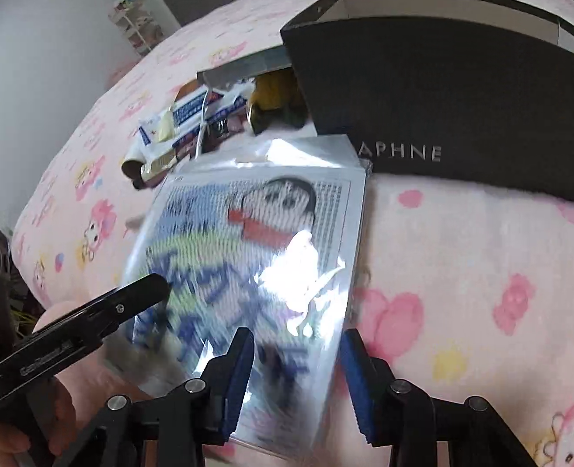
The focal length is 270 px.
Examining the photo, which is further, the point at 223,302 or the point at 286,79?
the point at 286,79

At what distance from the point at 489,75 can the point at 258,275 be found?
0.554ft

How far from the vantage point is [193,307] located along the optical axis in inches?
5.89

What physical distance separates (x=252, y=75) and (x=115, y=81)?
236.9cm

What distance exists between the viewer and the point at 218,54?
44.2 cm

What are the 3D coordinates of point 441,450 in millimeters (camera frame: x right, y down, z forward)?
(74, 100, 80)

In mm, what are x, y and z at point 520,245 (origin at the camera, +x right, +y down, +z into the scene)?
(138, 2, 116)

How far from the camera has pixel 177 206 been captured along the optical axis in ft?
0.637

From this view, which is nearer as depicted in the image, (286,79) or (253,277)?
(253,277)

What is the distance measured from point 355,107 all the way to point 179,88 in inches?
15.64

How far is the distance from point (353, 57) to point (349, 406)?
7.09 inches

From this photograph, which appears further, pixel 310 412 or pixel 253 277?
pixel 253 277

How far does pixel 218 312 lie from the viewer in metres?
0.142

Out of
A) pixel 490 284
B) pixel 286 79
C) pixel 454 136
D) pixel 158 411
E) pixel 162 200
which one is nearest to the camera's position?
pixel 158 411

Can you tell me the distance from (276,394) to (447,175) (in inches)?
6.89

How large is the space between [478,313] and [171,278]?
183 mm

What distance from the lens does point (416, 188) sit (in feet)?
0.546

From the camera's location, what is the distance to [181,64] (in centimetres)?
49.4

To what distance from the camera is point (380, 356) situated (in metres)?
0.118

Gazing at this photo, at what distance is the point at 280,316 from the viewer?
13.2cm

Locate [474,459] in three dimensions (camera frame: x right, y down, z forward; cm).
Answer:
(4.8, 5.6, 3.7)

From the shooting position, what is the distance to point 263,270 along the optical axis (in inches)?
5.75

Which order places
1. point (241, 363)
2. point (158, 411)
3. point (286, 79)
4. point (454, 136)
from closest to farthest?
point (158, 411)
point (241, 363)
point (454, 136)
point (286, 79)
